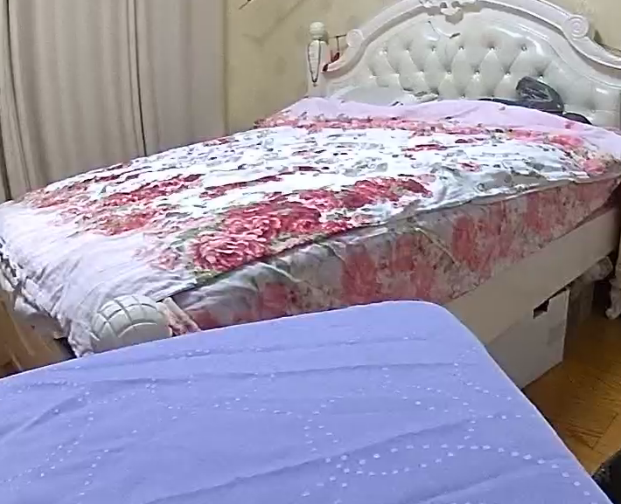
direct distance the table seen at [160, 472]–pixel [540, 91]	2098 mm
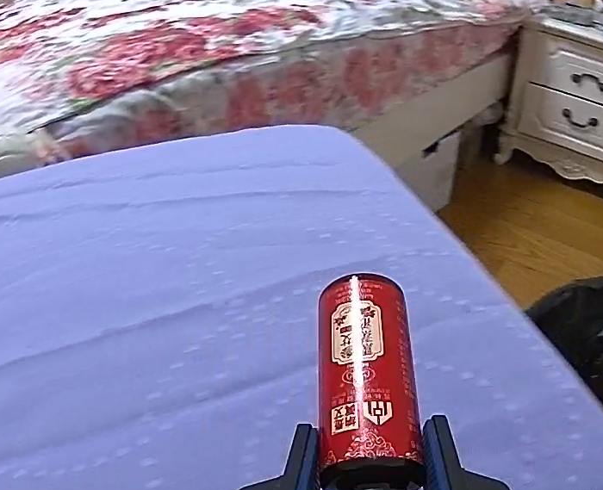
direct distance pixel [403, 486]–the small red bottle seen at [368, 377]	25 mm
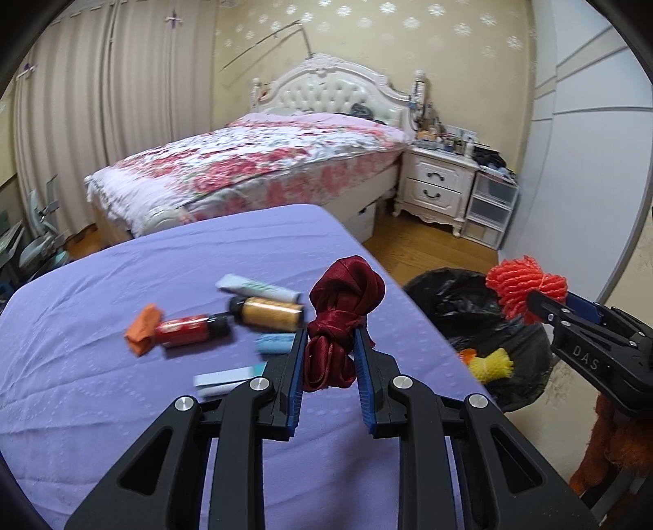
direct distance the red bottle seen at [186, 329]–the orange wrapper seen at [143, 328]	54 mm
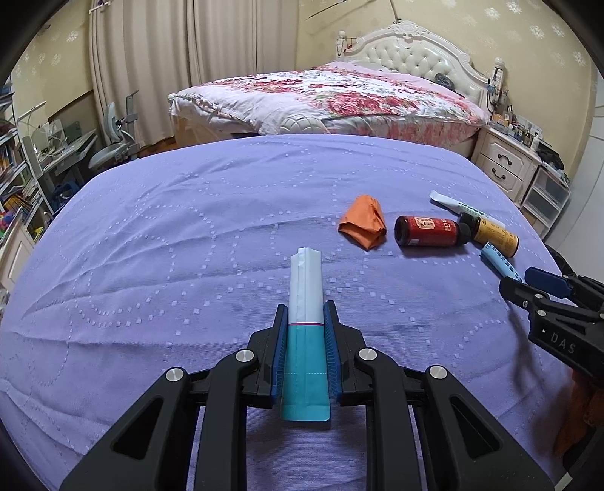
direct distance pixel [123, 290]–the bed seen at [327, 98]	613 mm
